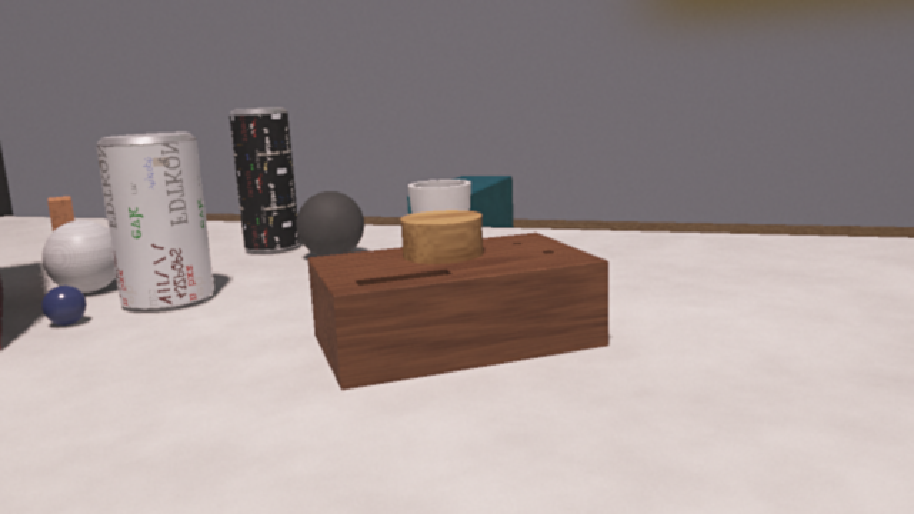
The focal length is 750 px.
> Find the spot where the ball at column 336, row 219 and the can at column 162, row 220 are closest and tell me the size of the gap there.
3.9 inches
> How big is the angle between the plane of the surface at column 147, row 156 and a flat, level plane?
90°
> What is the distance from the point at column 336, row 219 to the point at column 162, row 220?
6.4 inches
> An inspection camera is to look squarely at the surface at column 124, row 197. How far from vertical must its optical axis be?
90°
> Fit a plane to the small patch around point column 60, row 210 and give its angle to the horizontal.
90°
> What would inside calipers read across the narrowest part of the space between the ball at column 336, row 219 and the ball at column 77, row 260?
5.6 inches
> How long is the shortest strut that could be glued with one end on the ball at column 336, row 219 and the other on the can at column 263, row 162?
1.0 inches
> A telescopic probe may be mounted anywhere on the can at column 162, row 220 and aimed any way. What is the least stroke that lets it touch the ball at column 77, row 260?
1.1 inches
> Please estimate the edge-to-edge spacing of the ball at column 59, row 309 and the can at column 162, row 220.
0.9 inches
